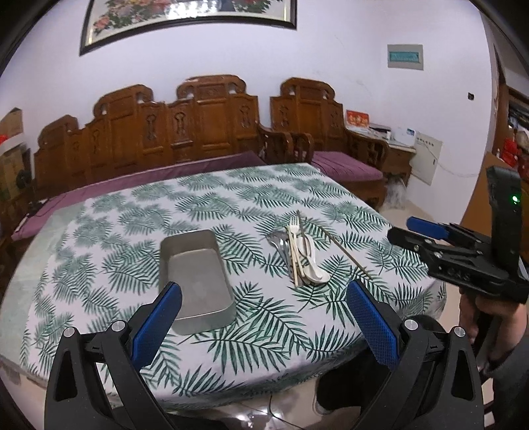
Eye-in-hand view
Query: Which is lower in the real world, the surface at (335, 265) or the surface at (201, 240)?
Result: The surface at (335, 265).
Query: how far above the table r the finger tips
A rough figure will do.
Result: 8 in.
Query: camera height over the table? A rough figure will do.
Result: 12 in.
